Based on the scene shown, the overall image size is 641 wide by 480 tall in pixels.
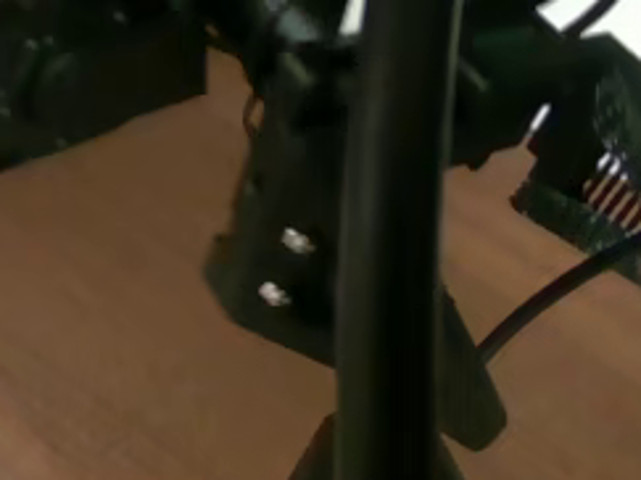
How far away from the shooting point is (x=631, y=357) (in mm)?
607

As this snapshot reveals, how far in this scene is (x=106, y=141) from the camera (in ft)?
2.33

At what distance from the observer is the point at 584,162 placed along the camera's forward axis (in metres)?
0.26

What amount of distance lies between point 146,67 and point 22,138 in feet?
0.13

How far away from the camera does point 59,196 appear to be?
68.4cm

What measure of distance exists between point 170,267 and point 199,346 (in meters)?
0.07

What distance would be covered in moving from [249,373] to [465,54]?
1.351 ft

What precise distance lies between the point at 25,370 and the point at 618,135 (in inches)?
18.77

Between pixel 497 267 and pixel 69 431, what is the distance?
0.32m

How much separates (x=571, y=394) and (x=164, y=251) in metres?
0.31

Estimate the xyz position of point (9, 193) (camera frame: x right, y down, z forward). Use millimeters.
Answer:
(-241, -38, 685)

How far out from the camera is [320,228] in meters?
0.20

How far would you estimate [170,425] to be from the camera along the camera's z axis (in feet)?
1.93

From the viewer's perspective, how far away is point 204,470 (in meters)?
0.57

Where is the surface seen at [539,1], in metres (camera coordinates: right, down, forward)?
(0.057, -0.062, 0.215)

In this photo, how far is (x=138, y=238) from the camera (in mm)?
663

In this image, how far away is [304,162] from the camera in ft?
0.63

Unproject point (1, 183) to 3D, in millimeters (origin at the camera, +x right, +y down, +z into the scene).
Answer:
(-249, -46, 690)
